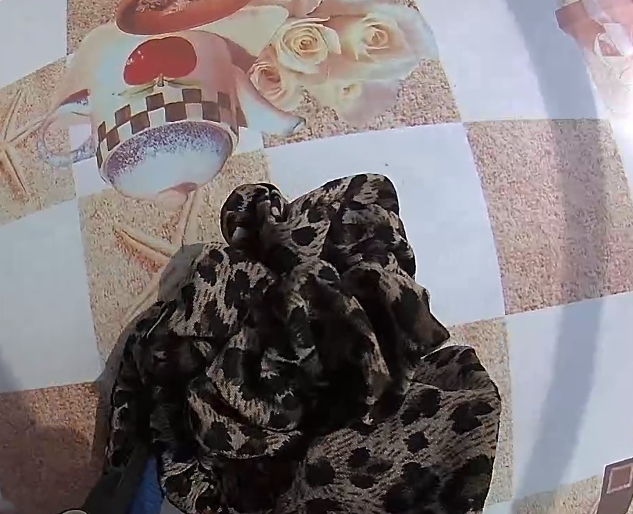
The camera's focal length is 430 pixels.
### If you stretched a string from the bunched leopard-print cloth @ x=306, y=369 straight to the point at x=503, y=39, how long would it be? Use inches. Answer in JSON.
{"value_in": 5.6}

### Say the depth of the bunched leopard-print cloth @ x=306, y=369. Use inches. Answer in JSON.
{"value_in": 3.1}

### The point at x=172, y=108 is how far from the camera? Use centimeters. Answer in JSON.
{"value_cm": 13.4}

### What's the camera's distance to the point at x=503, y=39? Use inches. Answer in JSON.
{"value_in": 5.4}

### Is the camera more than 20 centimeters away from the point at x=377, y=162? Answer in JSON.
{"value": false}

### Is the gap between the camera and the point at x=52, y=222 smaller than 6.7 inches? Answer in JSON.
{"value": true}

